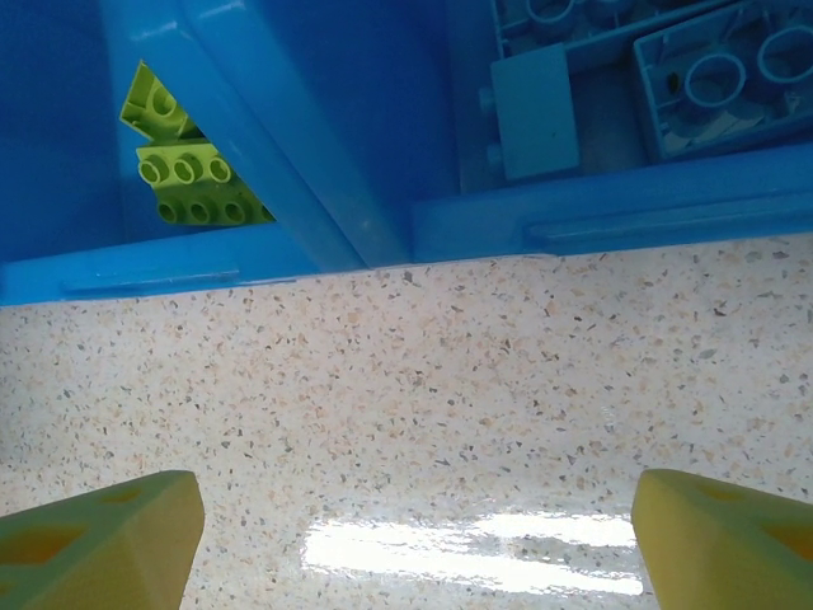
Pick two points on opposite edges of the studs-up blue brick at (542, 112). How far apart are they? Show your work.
True size ≈ 1.9 cm
Opposite edges: (498, 119), (572, 108)
Apparent size = √((572 - 498)² + (119 - 108)²) = 75 px
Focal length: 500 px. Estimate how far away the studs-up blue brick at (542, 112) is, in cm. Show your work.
Depth = focal length · true size / apparent size = 500 · 1.9 / 75 = 12.7 cm
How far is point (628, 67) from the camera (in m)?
0.14
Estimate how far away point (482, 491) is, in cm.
17.6
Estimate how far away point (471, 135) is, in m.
0.16
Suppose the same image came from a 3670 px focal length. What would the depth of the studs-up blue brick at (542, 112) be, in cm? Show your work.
Depth = focal length · true size / apparent size = 3670 · 1.9 / 75 = 93.0 cm
